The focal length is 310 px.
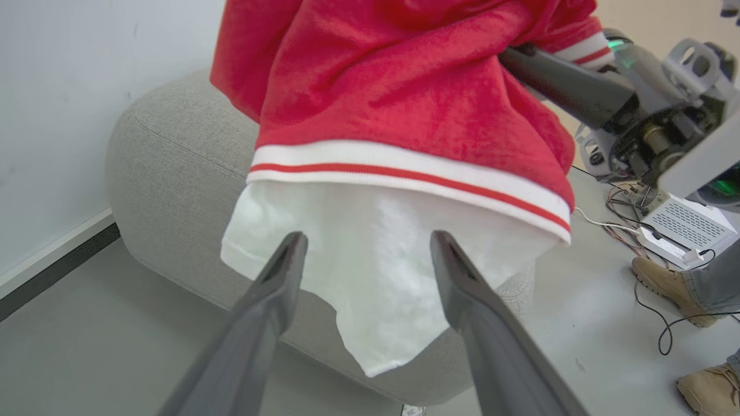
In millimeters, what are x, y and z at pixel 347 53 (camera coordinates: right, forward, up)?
(-10, 131, 66)

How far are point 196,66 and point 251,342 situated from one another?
654mm

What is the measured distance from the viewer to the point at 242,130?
0.339 metres

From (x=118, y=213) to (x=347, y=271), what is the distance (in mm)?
386

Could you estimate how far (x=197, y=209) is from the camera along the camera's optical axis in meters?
0.325

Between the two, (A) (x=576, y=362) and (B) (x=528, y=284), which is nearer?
(B) (x=528, y=284)

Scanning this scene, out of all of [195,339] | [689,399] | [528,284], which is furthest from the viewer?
[689,399]

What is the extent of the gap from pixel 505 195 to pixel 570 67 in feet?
0.271

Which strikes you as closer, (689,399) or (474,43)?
(474,43)

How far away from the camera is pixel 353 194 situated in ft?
0.447

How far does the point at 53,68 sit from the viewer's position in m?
0.350

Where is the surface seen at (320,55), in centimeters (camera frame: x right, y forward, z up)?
(-2.1, 13.1, 6.6)

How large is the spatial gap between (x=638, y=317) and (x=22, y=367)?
4.367 feet

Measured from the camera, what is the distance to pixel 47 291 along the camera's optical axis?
0.451m

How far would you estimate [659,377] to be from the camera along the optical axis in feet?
2.328

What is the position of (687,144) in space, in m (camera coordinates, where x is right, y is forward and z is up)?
(0.149, 0.141, 0.030)

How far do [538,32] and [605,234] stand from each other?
4.243 ft

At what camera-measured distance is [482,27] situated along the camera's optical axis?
0.134m

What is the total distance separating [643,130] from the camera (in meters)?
0.154

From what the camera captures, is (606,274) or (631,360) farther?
(606,274)

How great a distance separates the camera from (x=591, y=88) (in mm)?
152

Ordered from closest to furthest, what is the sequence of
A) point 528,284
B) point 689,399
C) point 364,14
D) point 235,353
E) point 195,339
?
1. point 235,353
2. point 364,14
3. point 528,284
4. point 195,339
5. point 689,399

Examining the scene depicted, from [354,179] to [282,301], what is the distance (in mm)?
58
